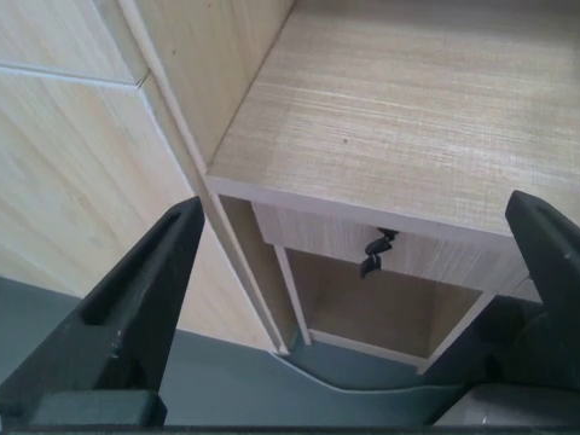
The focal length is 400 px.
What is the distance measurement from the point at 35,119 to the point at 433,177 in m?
0.311

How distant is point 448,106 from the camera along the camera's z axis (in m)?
0.354

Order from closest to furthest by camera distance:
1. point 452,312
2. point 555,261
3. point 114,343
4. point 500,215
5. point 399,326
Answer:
1. point 114,343
2. point 555,261
3. point 500,215
4. point 452,312
5. point 399,326

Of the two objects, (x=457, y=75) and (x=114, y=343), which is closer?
(x=114, y=343)

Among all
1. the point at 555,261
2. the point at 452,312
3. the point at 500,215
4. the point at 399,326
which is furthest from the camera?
the point at 399,326

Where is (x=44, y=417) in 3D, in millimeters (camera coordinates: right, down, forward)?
(-39, 32, 63)

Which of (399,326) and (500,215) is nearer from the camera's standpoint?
(500,215)

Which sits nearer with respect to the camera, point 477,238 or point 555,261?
point 555,261

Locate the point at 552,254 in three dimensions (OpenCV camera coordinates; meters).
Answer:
(0.069, 0.010, 0.098)

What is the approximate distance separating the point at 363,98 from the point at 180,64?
0.172m

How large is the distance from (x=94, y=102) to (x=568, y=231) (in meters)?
0.281

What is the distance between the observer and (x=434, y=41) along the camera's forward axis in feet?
1.328

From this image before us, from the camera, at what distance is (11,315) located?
3.333 ft

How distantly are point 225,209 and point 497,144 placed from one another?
252 millimetres

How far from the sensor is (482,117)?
0.344 metres

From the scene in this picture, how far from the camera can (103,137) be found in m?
0.306

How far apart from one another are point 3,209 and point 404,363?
75.0 cm

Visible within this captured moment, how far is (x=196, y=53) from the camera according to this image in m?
0.288

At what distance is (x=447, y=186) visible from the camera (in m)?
0.308

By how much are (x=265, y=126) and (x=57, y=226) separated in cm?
30.8

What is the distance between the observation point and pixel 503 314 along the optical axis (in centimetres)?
85.3

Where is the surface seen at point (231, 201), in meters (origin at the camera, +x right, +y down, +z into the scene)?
(-0.058, -0.016, 0.389)

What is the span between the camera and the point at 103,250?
1.737 ft
